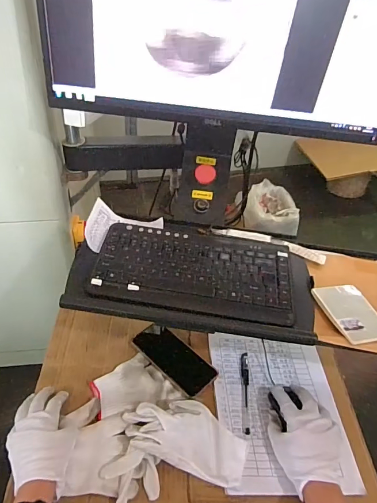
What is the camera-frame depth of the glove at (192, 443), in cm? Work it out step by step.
Edge pixels: (125, 416), (242, 474)
Physical size parallel to the image plane ≈ 20.9 cm
Size in pixels = √((242 - 125)² + (474 - 416)²) = 131 px
Focal length ≈ 360 px
Depth = focal length × physical size / size in pixels = 360 × 20.9 / 131 = 57.4 cm
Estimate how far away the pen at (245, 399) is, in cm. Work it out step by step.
Edge pixels: (244, 352), (245, 435)
Physical size parallel to the image plane ≈ 15.0 cm
Size in pixels = √((245 - 244)² + (435 - 352)²) = 83 px
Depth = focal length × physical size / size in pixels = 360 × 15.0 / 83 = 65.1 cm
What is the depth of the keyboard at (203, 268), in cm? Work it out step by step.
Edge pixels: (97, 255), (290, 290)
Physical size parallel to the image plane ≈ 32.4 cm
Size in pixels = √((290 - 97)² + (290 - 255)²) = 196 px
Depth = focal length × physical size / size in pixels = 360 × 32.4 / 196 = 59.5 cm
